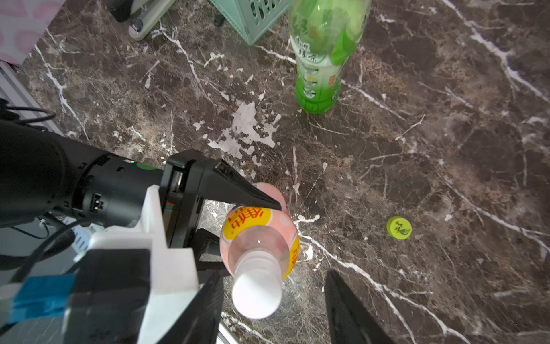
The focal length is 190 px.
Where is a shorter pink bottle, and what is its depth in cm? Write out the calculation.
Position in the image: (258, 235)
Endpoints: (250, 207), (275, 310)
Size in pixels = √((275 - 250)² + (310 - 207)²) = 106 px
Actual size ≈ 7.5 cm
Distance from the camera = focal length · actual size / size in pixels = 190 · 7.5 / 106 = 13.4 cm
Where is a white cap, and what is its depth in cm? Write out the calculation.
Position in the image: (256, 294)
Endpoints: (233, 284), (282, 284)
Size in pixels = 282 - 233 = 49 px
Actual size ≈ 2.8 cm
Distance from the camera = focal length · actual size / size in pixels = 190 · 2.8 / 49 = 10.9 cm
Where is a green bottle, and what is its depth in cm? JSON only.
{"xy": [327, 23], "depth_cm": 14.7}
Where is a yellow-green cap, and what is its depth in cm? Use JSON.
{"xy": [398, 226], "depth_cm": 28.5}
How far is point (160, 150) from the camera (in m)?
0.363
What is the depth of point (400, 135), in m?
0.300
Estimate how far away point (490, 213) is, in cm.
27.6
